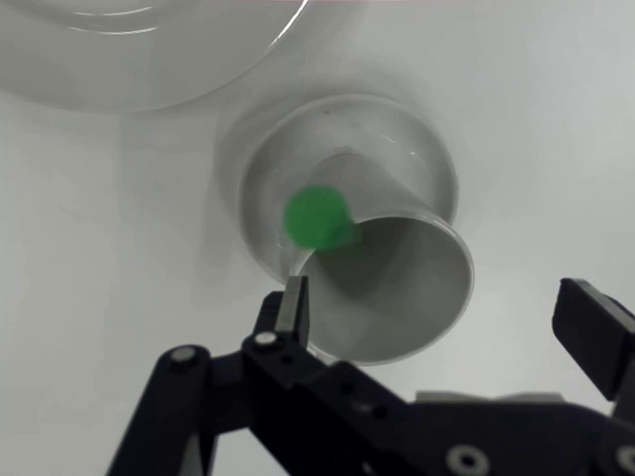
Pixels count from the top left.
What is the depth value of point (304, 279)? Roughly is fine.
0.15 m
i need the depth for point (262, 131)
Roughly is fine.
0.31 m
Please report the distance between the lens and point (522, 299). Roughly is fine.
0.38 m
